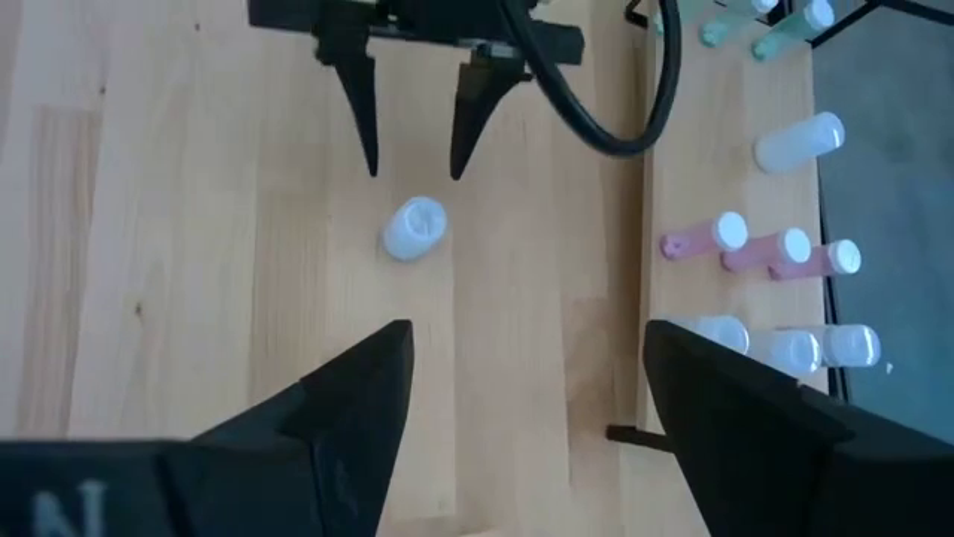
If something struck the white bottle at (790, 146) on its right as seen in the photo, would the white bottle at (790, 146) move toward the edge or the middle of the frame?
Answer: the middle
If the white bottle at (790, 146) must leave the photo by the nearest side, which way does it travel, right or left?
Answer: right
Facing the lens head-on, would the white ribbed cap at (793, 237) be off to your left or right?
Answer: left
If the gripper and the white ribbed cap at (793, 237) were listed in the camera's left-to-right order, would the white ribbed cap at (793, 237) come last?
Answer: yes
